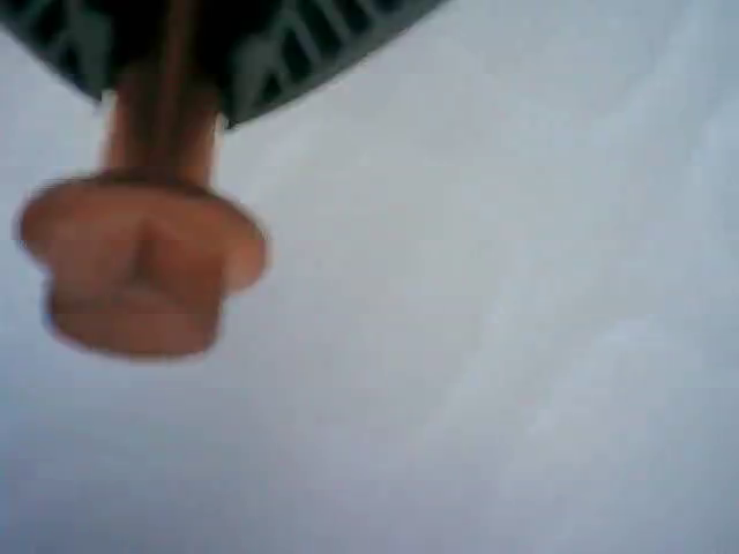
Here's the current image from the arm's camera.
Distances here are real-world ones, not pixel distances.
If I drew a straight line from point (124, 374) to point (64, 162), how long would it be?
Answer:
3.7in
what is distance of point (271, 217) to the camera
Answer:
8.9in
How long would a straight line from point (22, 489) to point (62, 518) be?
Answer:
0.8in
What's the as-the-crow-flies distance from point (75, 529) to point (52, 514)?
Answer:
0.5in
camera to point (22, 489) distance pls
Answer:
9.0in
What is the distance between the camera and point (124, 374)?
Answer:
8.9in
